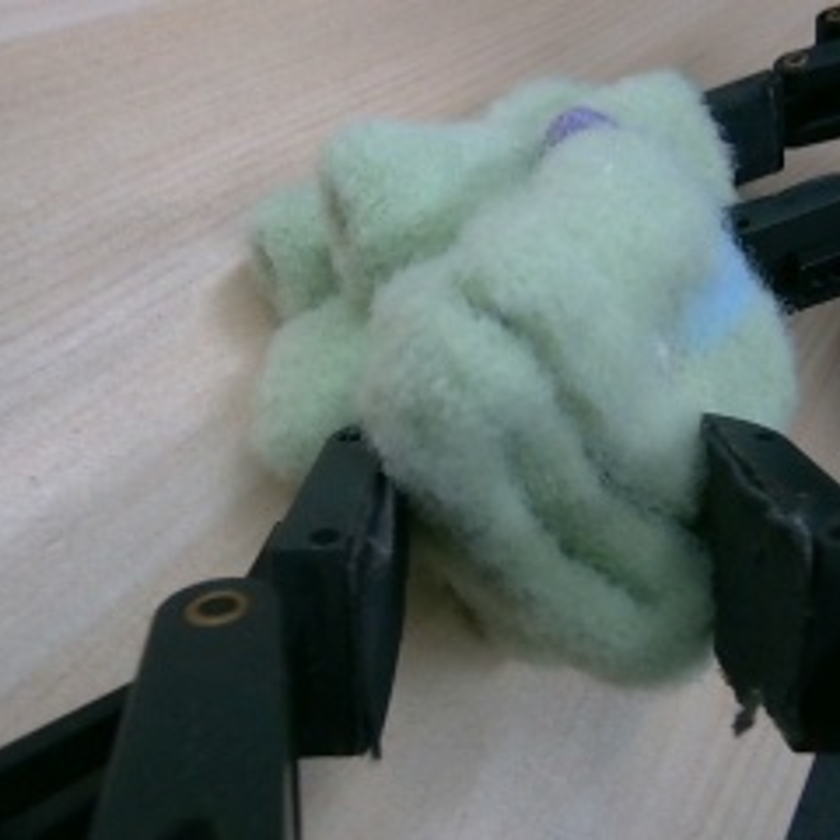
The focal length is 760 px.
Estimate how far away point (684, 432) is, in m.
0.092
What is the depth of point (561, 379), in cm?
8.4
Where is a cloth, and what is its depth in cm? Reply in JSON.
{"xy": [540, 351], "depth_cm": 8.3}
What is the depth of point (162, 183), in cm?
12.5
